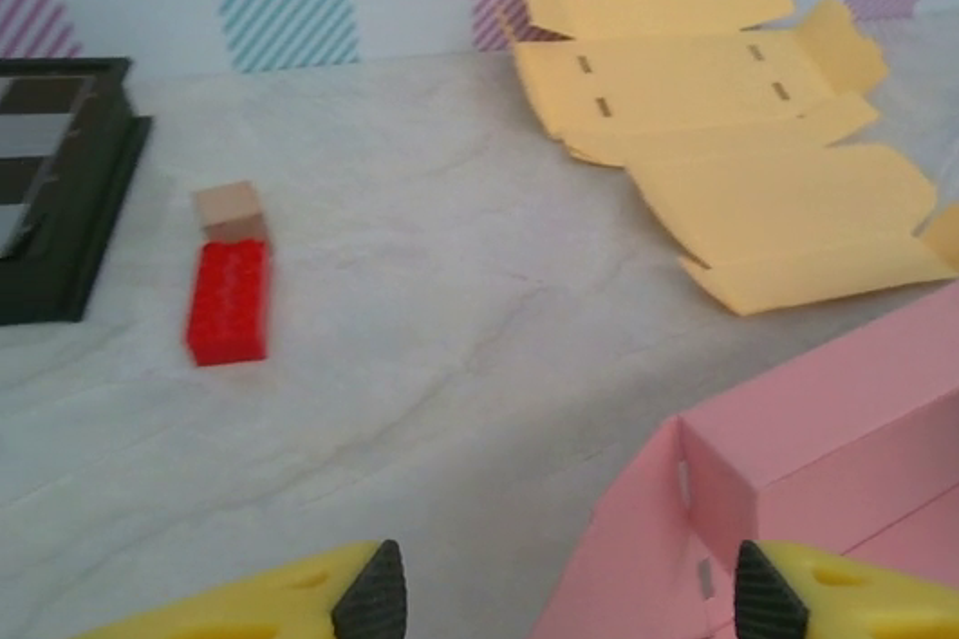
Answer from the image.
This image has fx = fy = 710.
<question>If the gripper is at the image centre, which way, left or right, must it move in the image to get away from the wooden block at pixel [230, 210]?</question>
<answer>right</answer>
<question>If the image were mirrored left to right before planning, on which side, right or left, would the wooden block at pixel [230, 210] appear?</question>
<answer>right</answer>
